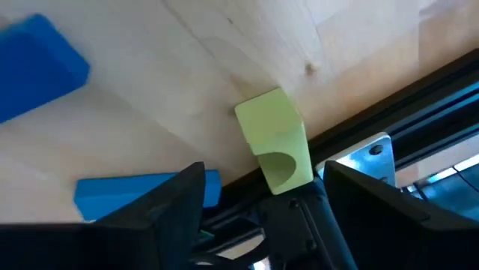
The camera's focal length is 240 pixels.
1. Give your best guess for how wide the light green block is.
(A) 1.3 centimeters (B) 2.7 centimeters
B
